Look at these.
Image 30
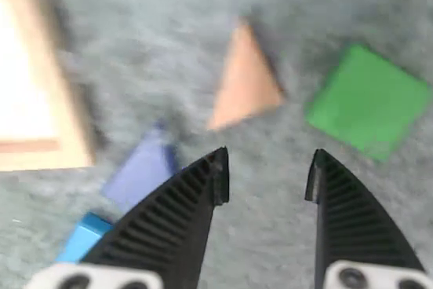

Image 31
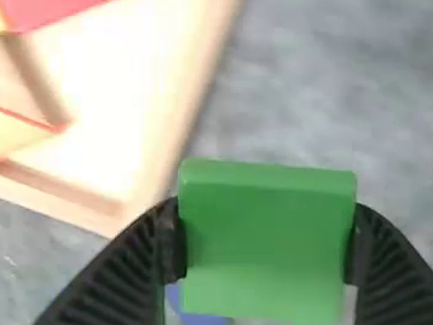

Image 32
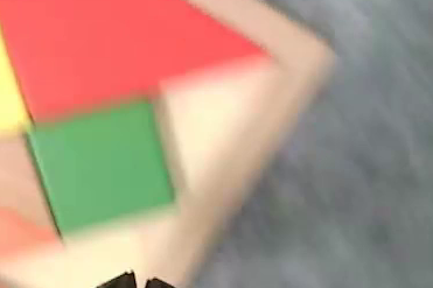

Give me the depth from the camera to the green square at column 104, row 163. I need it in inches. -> around 6.0 in
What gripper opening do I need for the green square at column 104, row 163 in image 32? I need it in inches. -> around 1.4 in
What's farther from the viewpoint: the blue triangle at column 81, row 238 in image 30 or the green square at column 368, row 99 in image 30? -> the blue triangle
